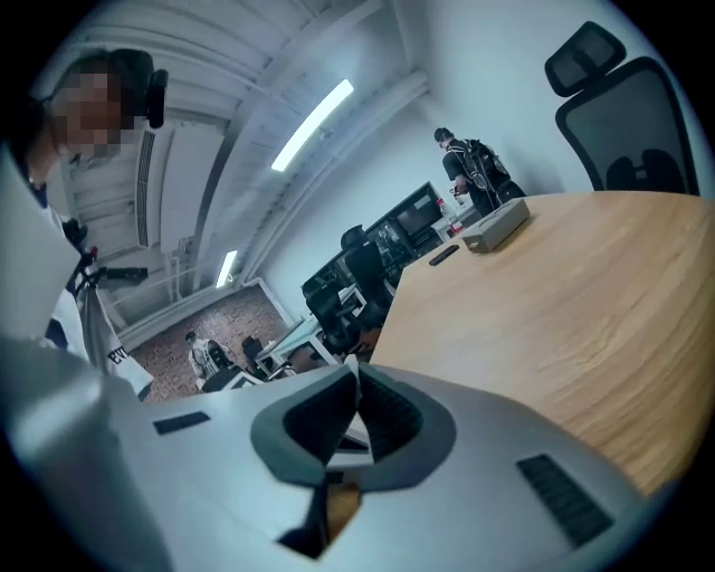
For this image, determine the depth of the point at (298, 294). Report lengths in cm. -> About 401.9 centimetres.
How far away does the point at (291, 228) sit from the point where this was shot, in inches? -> 133.1 inches from the camera.
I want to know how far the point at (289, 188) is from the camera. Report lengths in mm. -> Approximately 2731 millimetres.
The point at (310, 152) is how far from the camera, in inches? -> Roughly 89.3 inches.
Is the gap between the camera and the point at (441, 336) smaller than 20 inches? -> Yep
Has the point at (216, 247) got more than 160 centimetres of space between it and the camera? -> Yep
